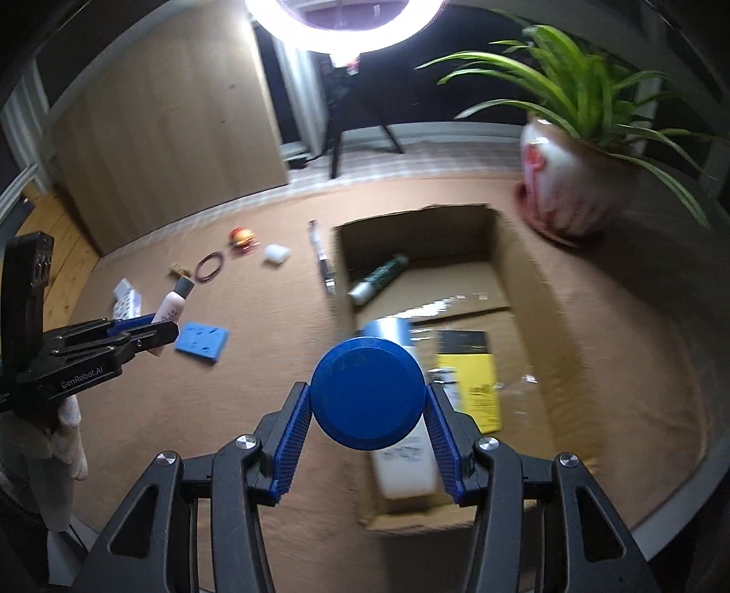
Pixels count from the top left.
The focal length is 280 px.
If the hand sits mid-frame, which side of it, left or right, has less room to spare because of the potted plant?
Right
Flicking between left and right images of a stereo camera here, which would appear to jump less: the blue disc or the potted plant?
The potted plant
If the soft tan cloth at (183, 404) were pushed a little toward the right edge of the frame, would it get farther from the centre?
No
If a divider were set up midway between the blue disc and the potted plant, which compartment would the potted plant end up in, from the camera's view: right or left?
Right
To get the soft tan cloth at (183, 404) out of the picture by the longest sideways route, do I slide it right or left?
Right
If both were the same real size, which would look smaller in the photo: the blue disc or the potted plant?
The potted plant
